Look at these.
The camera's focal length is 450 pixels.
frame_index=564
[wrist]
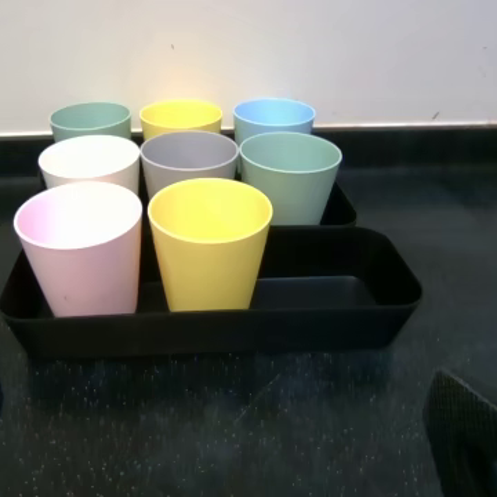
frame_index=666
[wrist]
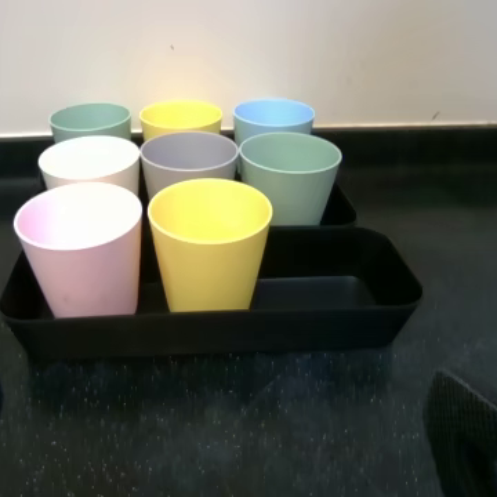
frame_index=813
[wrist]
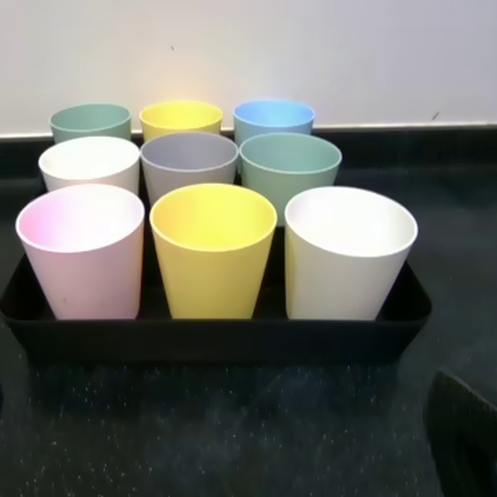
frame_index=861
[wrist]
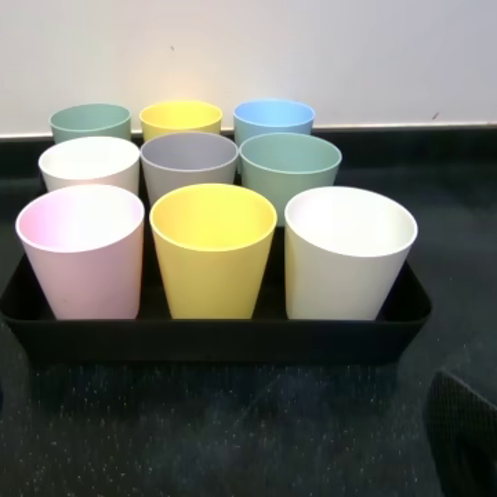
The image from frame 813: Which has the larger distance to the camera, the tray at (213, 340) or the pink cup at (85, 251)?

tray

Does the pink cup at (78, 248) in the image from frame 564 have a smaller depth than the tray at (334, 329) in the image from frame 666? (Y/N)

Y

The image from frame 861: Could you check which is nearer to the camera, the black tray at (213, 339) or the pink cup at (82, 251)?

pink cup

